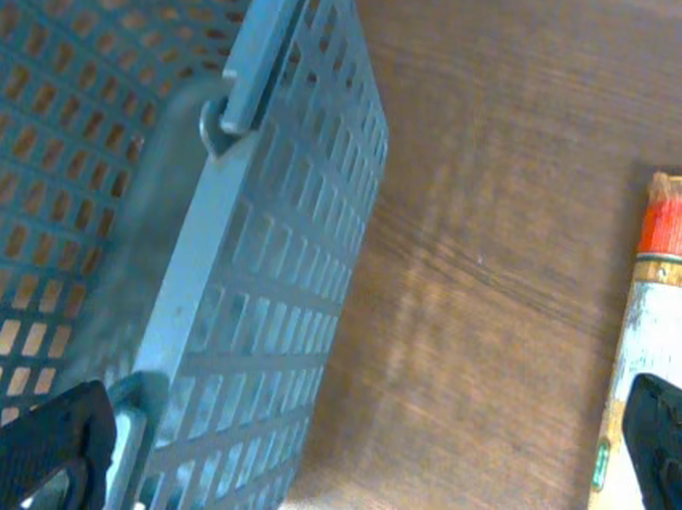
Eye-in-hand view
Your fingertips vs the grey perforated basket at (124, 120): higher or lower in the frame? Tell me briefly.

In the frame, the fingertips appear lower than the grey perforated basket at (124, 120).

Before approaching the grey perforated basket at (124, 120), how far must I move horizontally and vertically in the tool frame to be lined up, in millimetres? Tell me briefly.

Go 220 millimeters left and 48 millimeters down.

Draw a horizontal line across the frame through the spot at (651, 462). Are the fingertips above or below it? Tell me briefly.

The fingertips appear above the spot at (651, 462) in the frame.

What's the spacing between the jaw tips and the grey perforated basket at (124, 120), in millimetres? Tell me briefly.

I'd put it at 442 millimeters.

